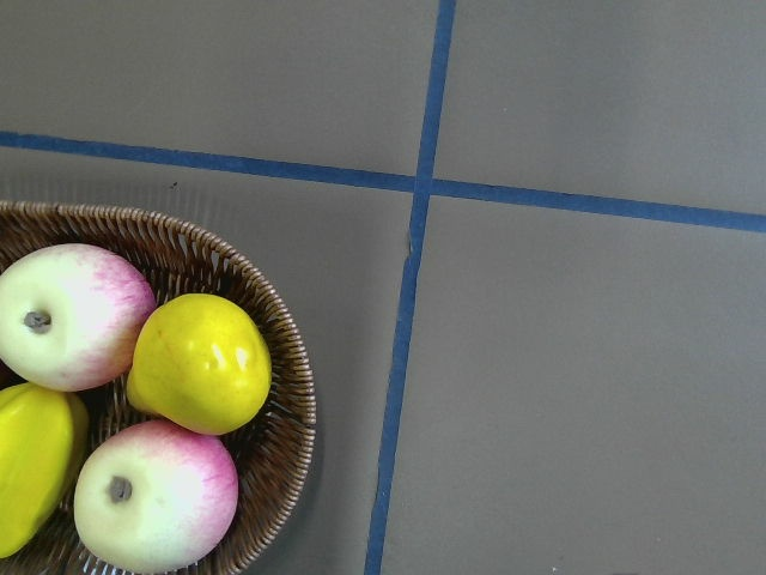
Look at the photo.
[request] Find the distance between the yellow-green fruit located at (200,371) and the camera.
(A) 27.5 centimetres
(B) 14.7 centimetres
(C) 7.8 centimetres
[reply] A
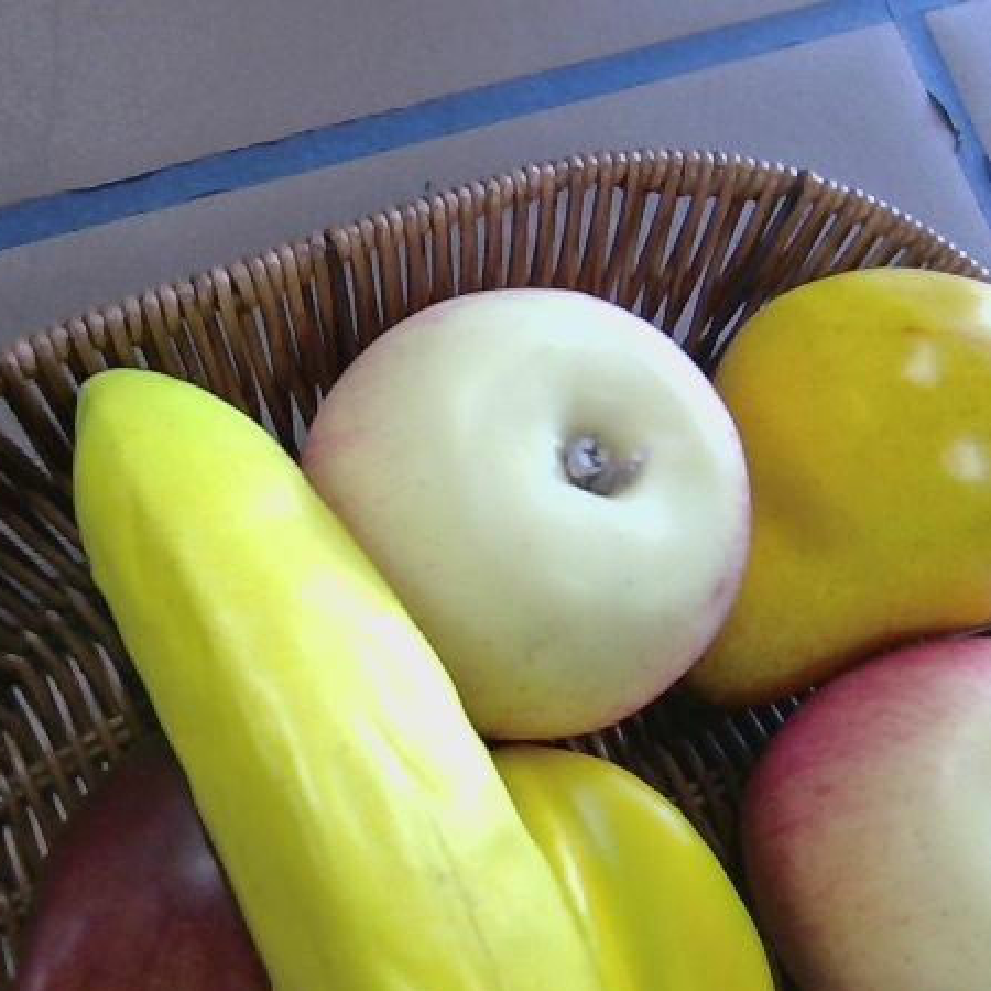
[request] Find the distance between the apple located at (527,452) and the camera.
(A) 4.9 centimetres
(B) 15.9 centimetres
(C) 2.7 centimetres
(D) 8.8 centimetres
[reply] B
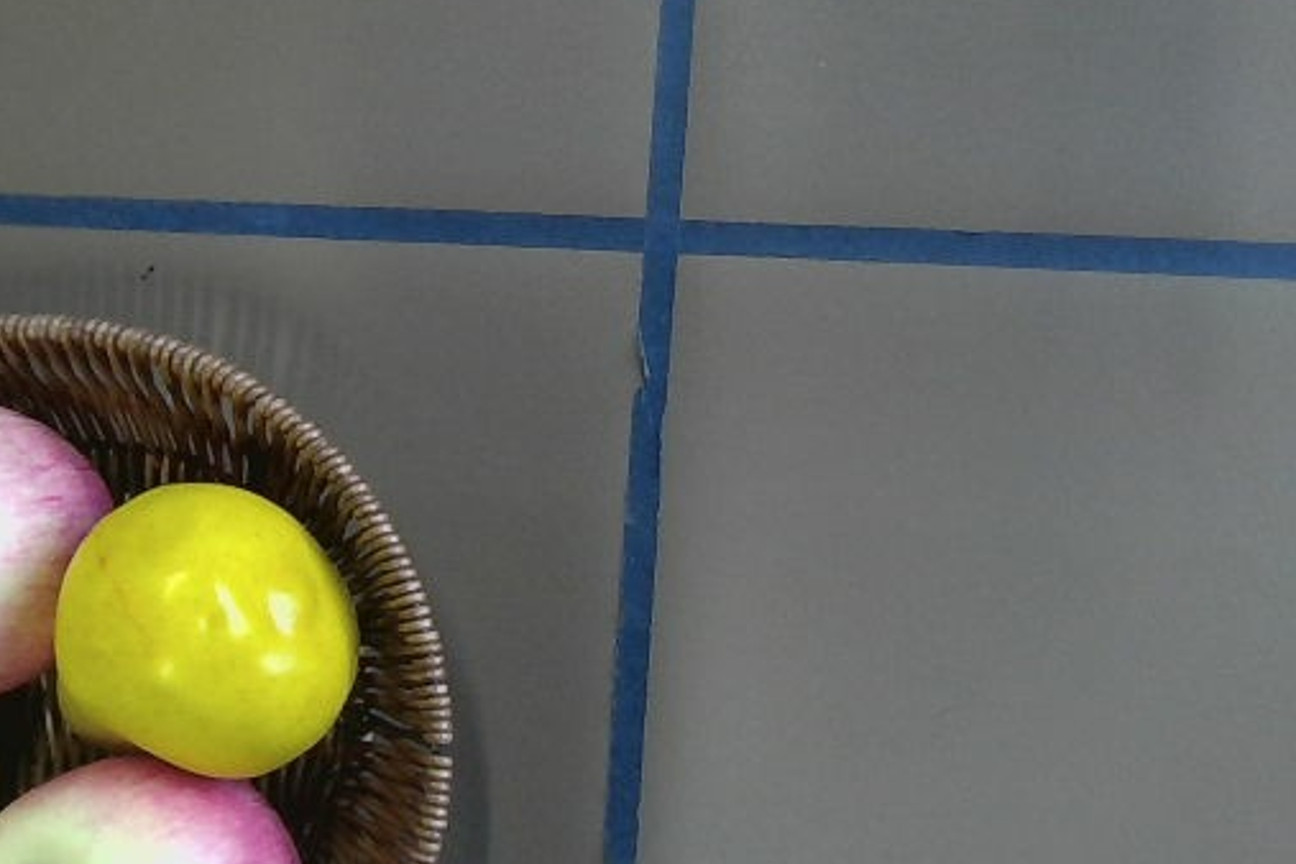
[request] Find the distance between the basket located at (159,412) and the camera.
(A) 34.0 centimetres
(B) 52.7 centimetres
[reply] A
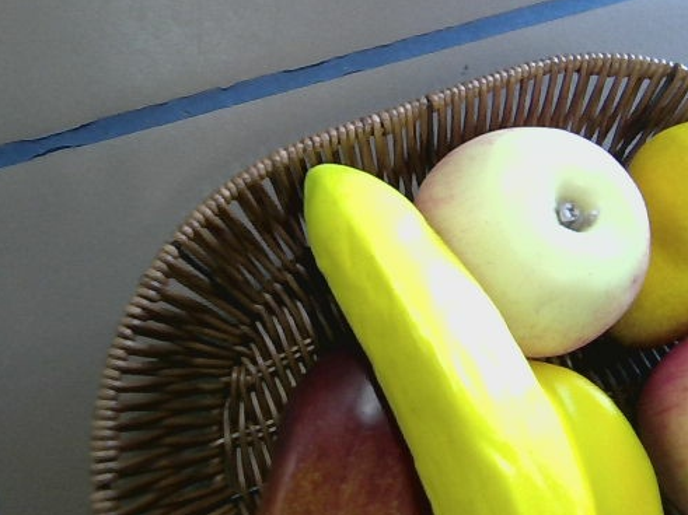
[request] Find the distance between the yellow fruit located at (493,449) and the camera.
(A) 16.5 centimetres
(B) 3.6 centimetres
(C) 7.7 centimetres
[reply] A
